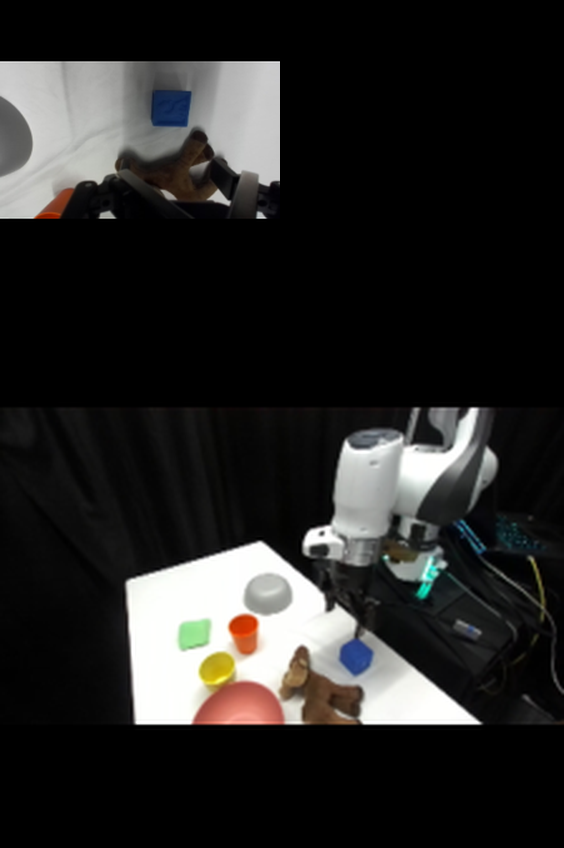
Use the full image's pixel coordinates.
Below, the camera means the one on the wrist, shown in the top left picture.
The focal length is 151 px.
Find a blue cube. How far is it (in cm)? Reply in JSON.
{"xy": [171, 108], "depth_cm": 24.1}
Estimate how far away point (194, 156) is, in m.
0.279
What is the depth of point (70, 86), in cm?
27.3
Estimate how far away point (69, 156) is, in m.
0.313
